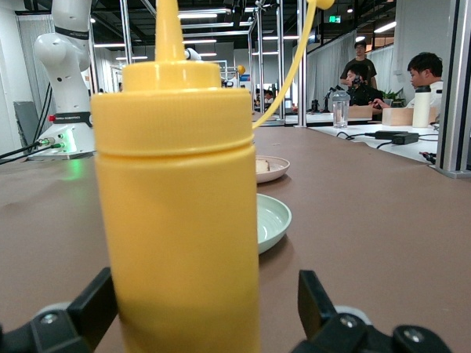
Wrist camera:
Input: Taking the point where the gripper's fingers meet when closed as the origin, give the x, y, z location of the bottle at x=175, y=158 in m along the camera axes, x forward, y right, z up.
Output: (-0.066, -0.007, 0.062)
